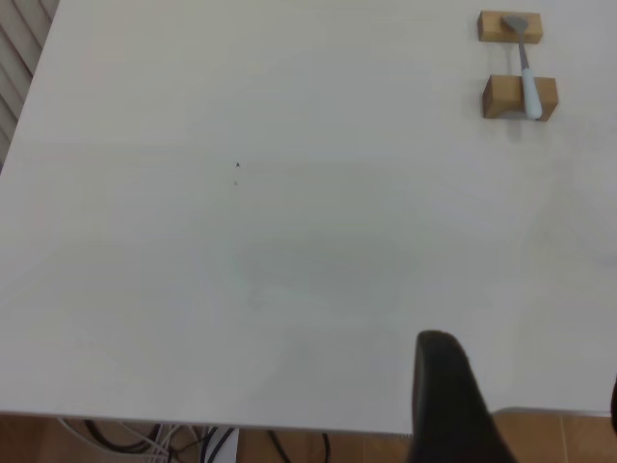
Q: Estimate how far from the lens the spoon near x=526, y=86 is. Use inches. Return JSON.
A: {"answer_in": 21.5}
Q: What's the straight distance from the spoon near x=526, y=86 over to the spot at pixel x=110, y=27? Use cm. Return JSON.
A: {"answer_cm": 42.9}
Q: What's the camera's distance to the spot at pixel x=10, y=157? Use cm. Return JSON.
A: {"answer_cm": 56.2}
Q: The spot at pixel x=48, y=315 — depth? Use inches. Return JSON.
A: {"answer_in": 19.4}
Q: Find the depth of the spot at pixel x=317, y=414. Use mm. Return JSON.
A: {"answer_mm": 457}
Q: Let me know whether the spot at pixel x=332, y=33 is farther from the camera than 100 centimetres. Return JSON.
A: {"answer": false}
